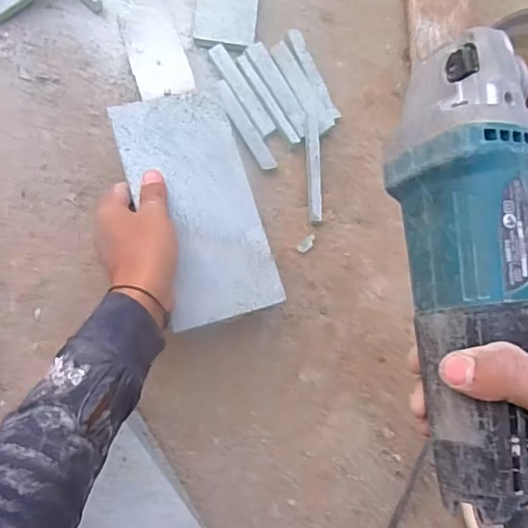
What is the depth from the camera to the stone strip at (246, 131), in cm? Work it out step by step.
Edge pixels: (216, 83), (272, 170)
Physical size across the view: about 9.9 cm
Apparent size = sqrt((272 - 216)^2 + (170 - 83)^2) = 103 px
Focal length: about 550 px
Distance = focal length * physical size / apparent size = 550 * 9.9 / 103 = 52.9 cm
